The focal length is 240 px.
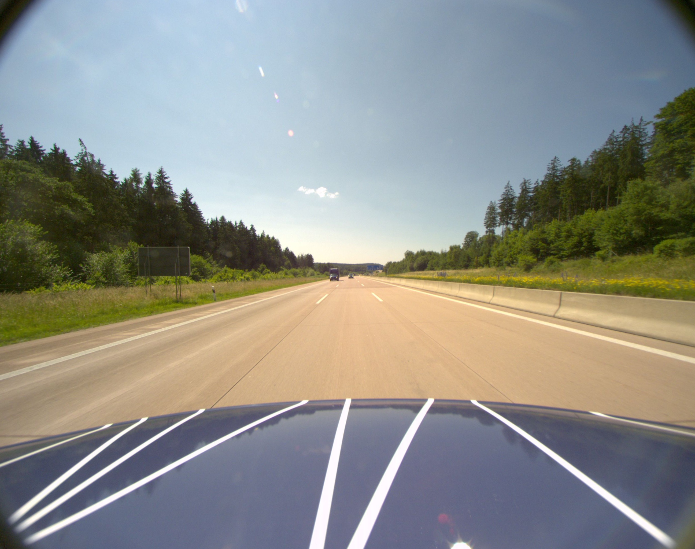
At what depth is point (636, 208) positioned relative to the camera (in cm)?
3250

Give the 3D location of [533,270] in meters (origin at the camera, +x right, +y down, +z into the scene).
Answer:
(31.63, -1.19, 41.77)

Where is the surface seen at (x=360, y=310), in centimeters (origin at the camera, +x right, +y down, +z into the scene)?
(53, 149, 1081)

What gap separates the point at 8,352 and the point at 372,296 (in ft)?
49.7

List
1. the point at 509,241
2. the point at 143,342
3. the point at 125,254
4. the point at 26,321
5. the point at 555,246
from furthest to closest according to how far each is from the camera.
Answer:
1. the point at 509,241
2. the point at 555,246
3. the point at 125,254
4. the point at 26,321
5. the point at 143,342

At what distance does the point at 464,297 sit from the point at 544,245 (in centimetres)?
4661

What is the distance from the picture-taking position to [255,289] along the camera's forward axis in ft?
90.1

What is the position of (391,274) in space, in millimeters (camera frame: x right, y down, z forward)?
(7384, -480, 41811)

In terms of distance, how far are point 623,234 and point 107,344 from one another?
5212 cm

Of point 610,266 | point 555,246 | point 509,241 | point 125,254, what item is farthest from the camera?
point 509,241

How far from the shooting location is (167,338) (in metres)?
6.85

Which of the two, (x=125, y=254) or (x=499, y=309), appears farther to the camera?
(x=125, y=254)

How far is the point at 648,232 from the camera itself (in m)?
32.1

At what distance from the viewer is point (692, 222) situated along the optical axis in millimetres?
29228

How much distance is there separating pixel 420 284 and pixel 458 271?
55017 mm

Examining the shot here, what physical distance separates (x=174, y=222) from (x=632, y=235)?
8926cm

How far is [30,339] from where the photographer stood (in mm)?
7263

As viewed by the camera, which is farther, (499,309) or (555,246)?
(555,246)

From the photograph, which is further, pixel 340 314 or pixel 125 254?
pixel 125 254

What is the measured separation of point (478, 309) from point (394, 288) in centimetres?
1555

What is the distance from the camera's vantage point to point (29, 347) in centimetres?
639

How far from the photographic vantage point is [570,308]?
712cm

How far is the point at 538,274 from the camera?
131 ft
